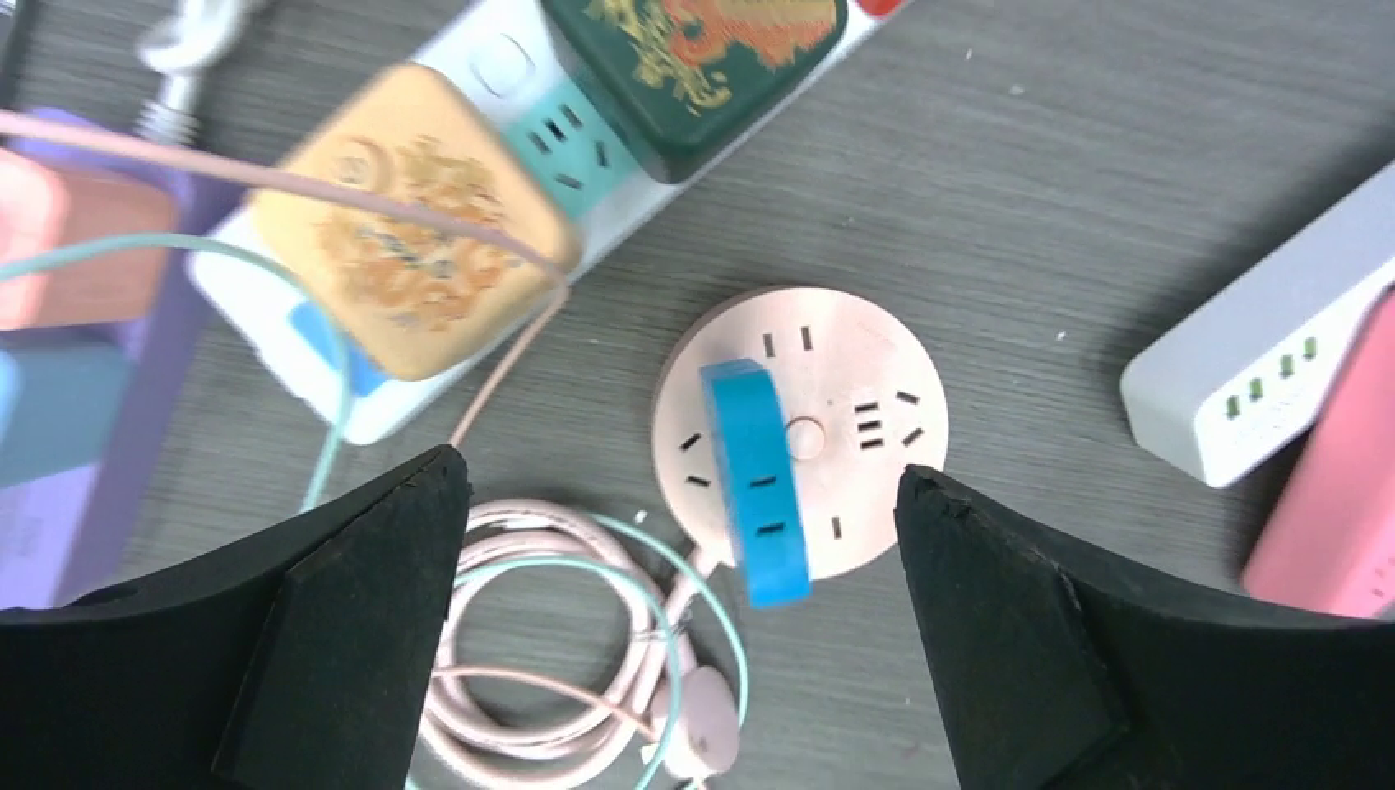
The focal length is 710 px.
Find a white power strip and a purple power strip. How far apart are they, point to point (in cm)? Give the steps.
White power strip: pixel (1223, 387), depth ≈ 22.8 cm
Purple power strip: pixel (69, 514), depth ≈ 22.2 cm
Gap across the image ≈ 37.0 cm
Depth gap = 22.8 - 22.2 = 0.6 cm
Distance = sqrt(gap across the image^2 + depth gap^2) = sqrt(37.0^2 + 0.6^2) = 37.0 cm
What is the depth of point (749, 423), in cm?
17.8
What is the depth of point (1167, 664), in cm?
6.5
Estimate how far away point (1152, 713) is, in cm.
6.7
